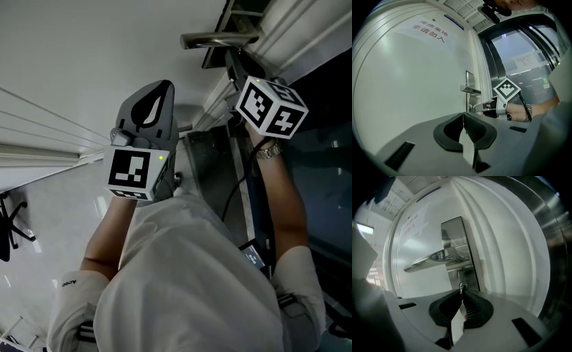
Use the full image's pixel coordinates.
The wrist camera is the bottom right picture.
which one closer to camera, the lock near x=463, y=285 or the lever handle near x=429, y=258?
A) the lever handle
B) the lock
=> A
which one closer to camera, point x=470, y=279 or point x=438, y=246?
A) point x=438, y=246
B) point x=470, y=279
=> B
which one closer to camera, point x=499, y=231 or point x=441, y=240?
A) point x=441, y=240
B) point x=499, y=231
=> B
which one closer to camera, point x=470, y=295 or point x=480, y=280?
A) point x=470, y=295
B) point x=480, y=280
=> A
Give the depth of point x=483, y=257 relative to the camera.
A) 9.7 cm
B) 20.2 cm
=> A
